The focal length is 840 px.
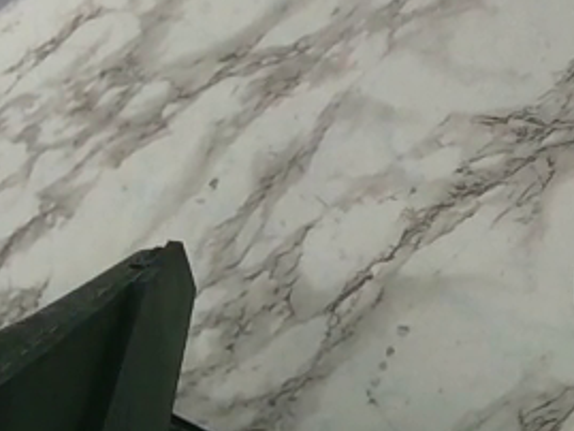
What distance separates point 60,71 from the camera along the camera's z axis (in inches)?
25.95

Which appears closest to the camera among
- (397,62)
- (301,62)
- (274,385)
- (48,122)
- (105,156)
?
(274,385)

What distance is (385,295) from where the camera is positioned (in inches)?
16.71

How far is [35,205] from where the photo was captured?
2.002 feet

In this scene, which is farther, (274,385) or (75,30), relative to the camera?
(75,30)

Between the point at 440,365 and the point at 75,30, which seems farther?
the point at 75,30

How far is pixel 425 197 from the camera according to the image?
432mm

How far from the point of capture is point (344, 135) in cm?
47.8

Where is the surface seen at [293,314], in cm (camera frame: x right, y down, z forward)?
(0.5, 5.2, 45.2)

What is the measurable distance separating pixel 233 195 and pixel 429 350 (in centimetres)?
16.7

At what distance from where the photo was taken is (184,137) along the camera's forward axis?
21.77 inches

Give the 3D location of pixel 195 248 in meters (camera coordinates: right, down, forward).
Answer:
(-0.052, 0.019, 0.510)

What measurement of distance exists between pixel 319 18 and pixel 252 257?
159 millimetres

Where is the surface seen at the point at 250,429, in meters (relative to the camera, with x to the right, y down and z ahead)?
(-0.017, 0.109, 0.440)

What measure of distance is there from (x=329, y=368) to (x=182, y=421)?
0.305 ft

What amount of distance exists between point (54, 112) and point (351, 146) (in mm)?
268

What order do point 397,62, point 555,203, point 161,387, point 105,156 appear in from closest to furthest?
point 161,387
point 555,203
point 397,62
point 105,156

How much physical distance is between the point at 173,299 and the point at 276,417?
30.0 cm

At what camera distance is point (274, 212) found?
19.15 inches

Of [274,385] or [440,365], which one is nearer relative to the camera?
[440,365]

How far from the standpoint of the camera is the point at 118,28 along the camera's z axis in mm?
641

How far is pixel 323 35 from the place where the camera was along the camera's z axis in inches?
20.43

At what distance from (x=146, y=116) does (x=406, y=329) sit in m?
0.261
